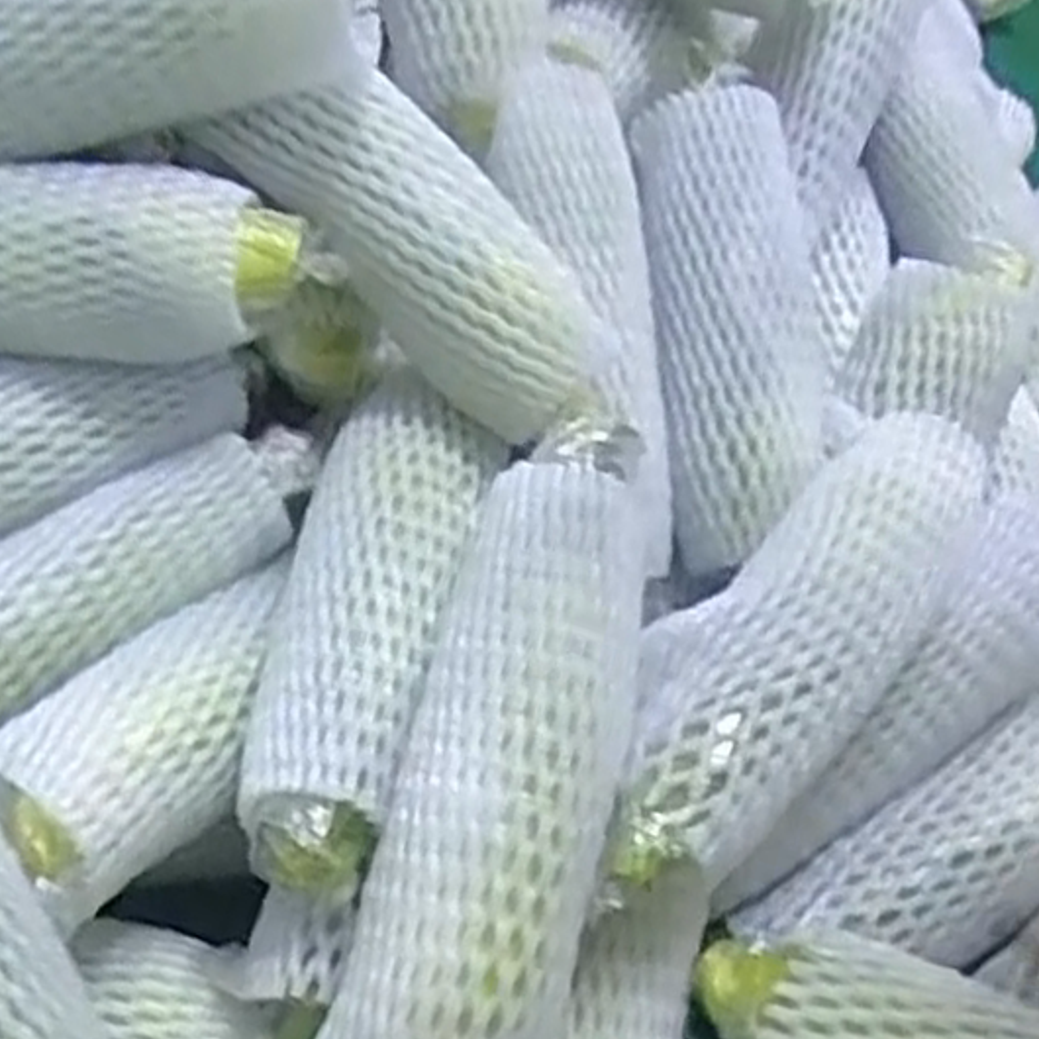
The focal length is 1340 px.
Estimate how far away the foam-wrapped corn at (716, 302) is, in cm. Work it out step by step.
Endpoints: (700, 88), (753, 553)
Real size: about 20.7 cm
Size in the image = sqrt((753 - 700)^2 + (553 - 88)^2) = 468 px
Depth = focal length * real size / size in the image = 1340 * 20.7 / 468 = 59.3 cm
